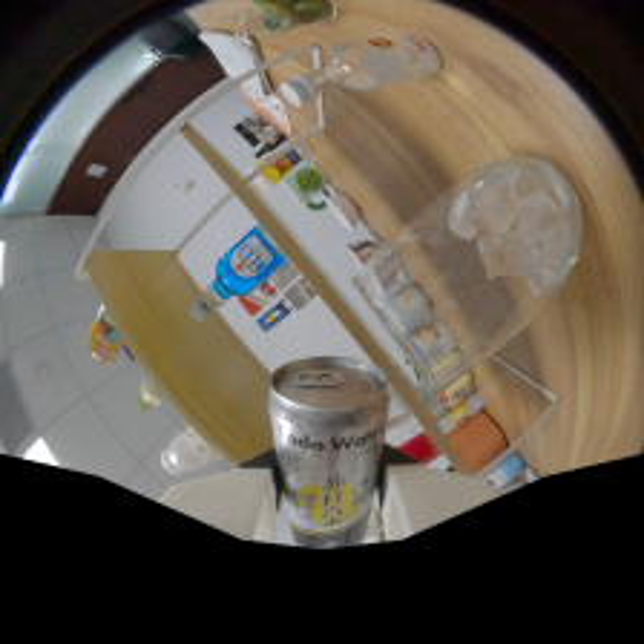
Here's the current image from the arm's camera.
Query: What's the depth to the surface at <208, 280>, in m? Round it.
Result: approximately 2.00 meters
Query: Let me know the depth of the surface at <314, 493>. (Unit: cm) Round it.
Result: approximately 9 centimeters
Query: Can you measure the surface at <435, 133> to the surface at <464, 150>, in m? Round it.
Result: approximately 0.03 meters
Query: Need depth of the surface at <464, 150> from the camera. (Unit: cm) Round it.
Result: approximately 13 centimeters
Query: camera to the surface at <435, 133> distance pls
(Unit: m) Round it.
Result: approximately 0.14 meters
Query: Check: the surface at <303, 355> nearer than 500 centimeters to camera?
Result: yes
